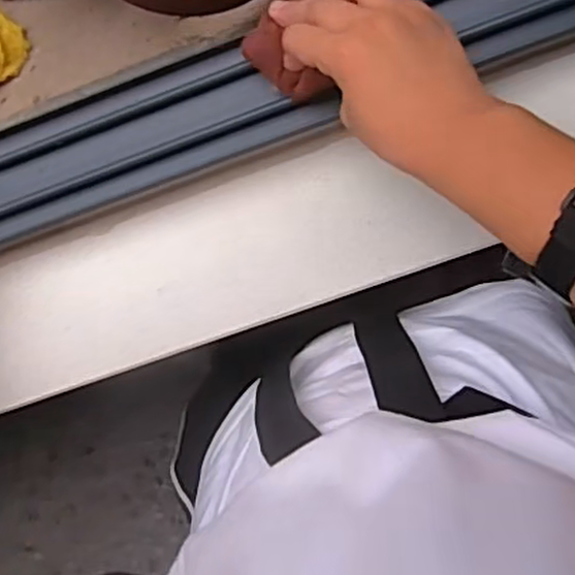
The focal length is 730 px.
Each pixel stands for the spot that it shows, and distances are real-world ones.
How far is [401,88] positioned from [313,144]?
0.389 ft

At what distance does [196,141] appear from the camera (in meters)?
0.50

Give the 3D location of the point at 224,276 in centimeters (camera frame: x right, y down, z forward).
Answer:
(-4.4, -1.0, 51.0)

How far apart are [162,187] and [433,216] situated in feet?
0.62

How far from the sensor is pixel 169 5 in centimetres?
43.5

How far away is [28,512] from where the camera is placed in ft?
5.23

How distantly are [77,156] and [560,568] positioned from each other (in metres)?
0.40

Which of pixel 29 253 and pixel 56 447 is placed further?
pixel 56 447

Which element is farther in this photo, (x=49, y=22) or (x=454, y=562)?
(x=49, y=22)

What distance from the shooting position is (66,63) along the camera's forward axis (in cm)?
51.7

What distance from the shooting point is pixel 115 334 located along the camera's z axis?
529mm

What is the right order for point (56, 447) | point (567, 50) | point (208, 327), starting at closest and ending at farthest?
1. point (567, 50)
2. point (208, 327)
3. point (56, 447)

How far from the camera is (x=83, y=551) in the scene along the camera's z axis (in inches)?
63.17

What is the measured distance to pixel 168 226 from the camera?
0.51 m

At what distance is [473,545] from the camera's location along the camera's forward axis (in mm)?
272

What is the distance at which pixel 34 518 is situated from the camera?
5.237ft

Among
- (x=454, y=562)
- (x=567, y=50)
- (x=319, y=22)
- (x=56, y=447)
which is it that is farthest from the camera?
(x=56, y=447)

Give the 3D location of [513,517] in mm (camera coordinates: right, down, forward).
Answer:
(81, 81, 279)

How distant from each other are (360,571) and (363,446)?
63 mm

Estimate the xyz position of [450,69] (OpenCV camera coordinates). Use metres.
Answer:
(0.088, -0.117, 0.380)

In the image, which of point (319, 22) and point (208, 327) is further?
point (208, 327)

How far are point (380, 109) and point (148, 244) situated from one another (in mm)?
208

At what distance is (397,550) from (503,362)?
0.17 m
